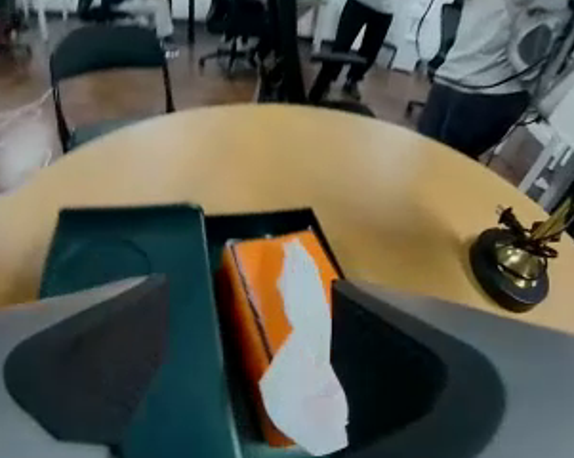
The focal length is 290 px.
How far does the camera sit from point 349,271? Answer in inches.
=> Its depth is about 14.1in.
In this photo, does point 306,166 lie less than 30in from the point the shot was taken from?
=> Yes.
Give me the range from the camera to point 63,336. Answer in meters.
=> Close to 0.050m.
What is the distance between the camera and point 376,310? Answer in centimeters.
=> Maybe 7.3cm.
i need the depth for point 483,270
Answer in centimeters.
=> Looks like 37.2cm.
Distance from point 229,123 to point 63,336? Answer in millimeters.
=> They're about 530mm apart.
